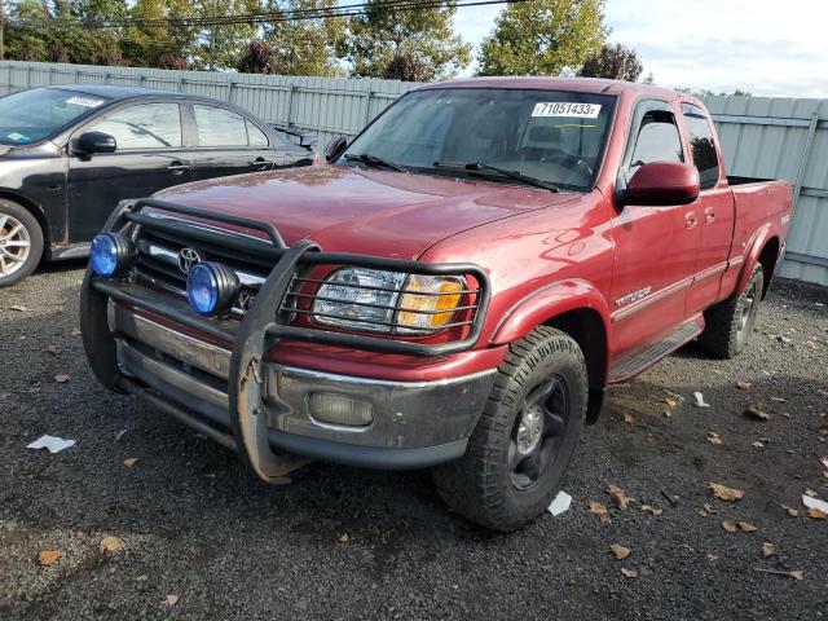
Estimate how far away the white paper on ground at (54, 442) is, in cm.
328.5
